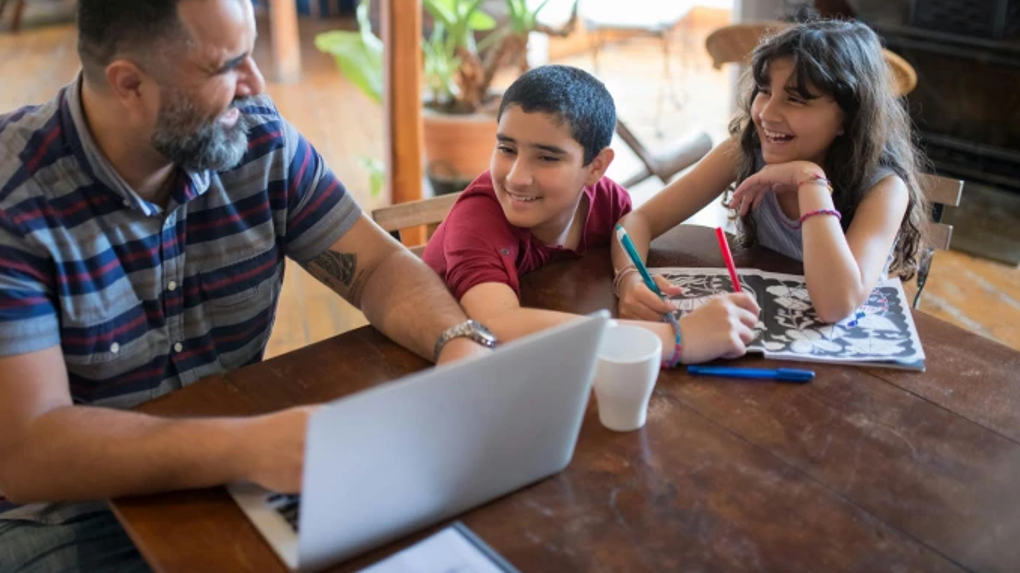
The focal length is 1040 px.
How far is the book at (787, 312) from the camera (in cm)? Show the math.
Opposite edges: (674, 305), (914, 324)
Real span across the line of sight ≈ 33.4 cm
Apparent span = √((914 - 674)² + (324 - 305)²) = 241 px
Depth = focal length · real span / apparent span = 1040 · 33.4 / 241 = 144.1 cm
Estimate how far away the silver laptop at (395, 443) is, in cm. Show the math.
Opposite edges: (229, 491), (601, 342)
Real span across the line of sight ≈ 36.7 cm
Apparent span = √((601 - 229)² + (491 - 342)²) = 401 px
Depth = focal length · real span / apparent span = 1040 · 36.7 / 401 = 95.2 cm
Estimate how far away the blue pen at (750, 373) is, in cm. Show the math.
Opposite edges: (686, 369), (814, 376)
Real span across the line of sight ≈ 16.1 cm
Apparent span = √((814 - 686)² + (376 - 369)²) = 128 px
Depth = focal length · real span / apparent span = 1040 · 16.1 / 128 = 130.8 cm
